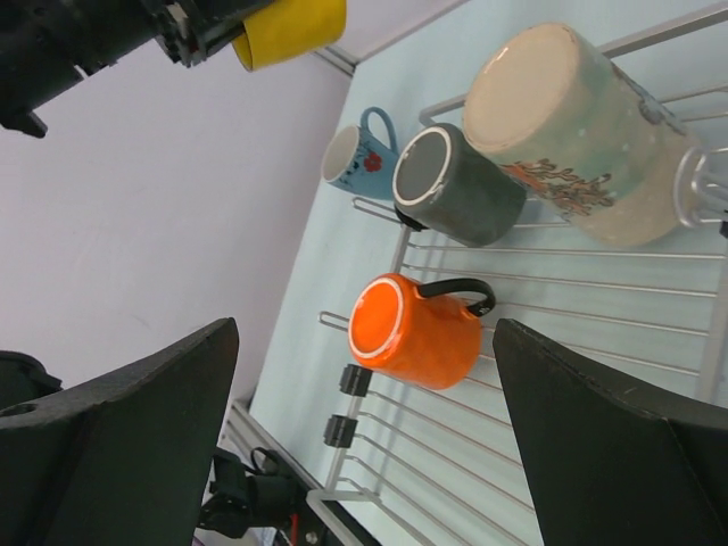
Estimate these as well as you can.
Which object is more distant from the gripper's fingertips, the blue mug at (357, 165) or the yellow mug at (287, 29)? blue mug
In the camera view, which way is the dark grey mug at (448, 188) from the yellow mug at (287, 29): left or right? right
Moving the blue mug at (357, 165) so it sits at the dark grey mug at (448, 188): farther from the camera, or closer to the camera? closer
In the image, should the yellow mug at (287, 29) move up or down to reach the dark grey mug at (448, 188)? down
